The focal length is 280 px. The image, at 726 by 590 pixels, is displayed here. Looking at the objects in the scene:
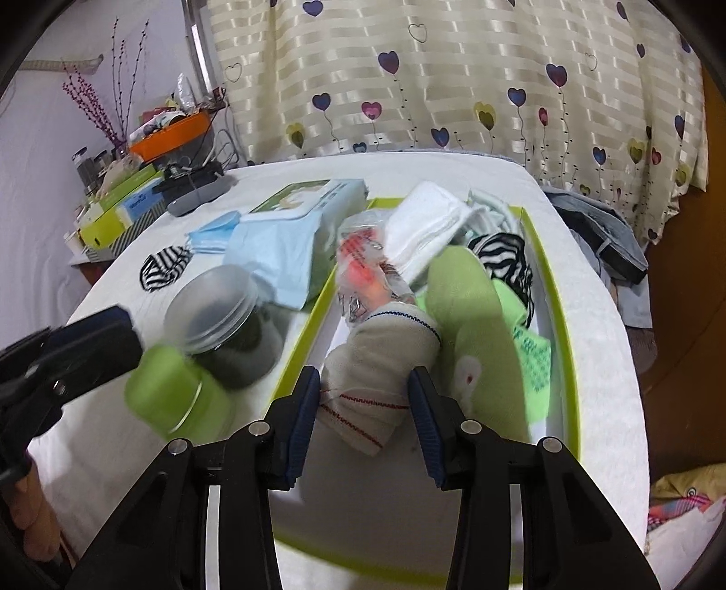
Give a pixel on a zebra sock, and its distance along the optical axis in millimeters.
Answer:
(504, 259), 155 millimeters

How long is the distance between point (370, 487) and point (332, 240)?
170 millimetres

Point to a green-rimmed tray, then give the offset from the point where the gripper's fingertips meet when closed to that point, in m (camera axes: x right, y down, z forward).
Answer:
(567, 364), offset (0.110, -0.004, -0.011)

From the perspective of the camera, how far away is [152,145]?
561 mm

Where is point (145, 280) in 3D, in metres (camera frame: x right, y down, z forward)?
(-0.291, -0.031, 0.294)

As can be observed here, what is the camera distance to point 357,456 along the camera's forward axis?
135mm

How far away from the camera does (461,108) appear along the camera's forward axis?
50.8 cm

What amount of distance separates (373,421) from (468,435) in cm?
4.9

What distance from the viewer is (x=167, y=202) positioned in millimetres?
438

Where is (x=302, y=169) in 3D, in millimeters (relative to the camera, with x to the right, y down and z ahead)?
(-110, -254, 476)

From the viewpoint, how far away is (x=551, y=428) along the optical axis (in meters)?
0.116

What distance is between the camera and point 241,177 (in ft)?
1.718

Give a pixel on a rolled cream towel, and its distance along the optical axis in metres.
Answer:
[377, 368], 0.115 metres

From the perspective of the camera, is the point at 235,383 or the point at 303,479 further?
the point at 235,383

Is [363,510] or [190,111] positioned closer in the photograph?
[363,510]

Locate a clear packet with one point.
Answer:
(368, 268)

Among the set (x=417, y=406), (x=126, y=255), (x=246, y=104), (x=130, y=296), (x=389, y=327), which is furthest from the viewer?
(x=246, y=104)

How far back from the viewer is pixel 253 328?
16.2cm

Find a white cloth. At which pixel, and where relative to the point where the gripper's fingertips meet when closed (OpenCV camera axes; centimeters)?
[427,227], offset (3.9, -8.3, 3.5)

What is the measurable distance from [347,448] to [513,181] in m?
0.401

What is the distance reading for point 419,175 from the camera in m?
0.376

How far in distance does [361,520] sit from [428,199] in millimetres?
195

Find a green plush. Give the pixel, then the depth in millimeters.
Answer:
(472, 327), 113 millimeters
